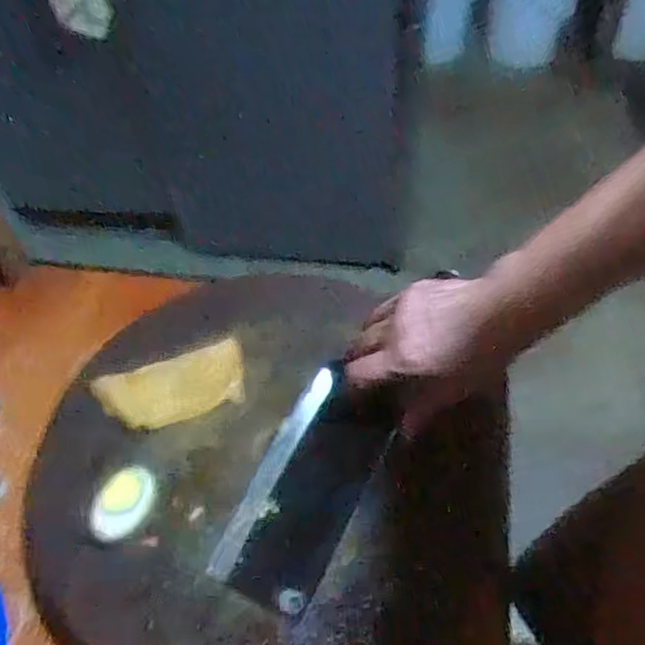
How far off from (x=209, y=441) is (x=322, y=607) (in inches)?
6.16

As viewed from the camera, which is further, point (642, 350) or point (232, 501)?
point (232, 501)

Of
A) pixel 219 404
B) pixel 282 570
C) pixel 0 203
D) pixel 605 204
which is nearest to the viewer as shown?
pixel 605 204

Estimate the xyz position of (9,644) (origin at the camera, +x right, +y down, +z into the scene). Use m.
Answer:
(-0.231, 0.238, 0.467)

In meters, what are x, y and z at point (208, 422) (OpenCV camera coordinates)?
(-0.094, 0.082, 0.523)

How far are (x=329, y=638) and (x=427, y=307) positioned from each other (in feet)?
0.768

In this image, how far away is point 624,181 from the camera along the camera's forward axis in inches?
15.91

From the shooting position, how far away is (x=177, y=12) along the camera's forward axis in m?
0.336

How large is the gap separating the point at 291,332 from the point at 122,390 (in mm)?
153

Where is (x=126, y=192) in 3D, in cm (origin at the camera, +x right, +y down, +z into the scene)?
(-17.4, -11.5, 56.0)

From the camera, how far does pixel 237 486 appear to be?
494 millimetres

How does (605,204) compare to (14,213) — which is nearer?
(605,204)

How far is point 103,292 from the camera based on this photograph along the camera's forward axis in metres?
0.668

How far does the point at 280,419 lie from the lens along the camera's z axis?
1.716 feet

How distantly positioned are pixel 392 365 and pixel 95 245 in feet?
1.156

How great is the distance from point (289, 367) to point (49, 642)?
27.5 centimetres

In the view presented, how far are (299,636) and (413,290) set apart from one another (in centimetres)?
25.0

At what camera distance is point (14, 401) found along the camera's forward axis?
2.026 ft

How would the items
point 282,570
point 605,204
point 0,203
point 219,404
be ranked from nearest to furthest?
point 605,204 < point 282,570 < point 219,404 < point 0,203

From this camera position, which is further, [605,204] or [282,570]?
[282,570]

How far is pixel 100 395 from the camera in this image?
1.783 ft

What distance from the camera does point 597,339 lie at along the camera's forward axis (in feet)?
1.418

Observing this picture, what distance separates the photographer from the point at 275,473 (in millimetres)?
486
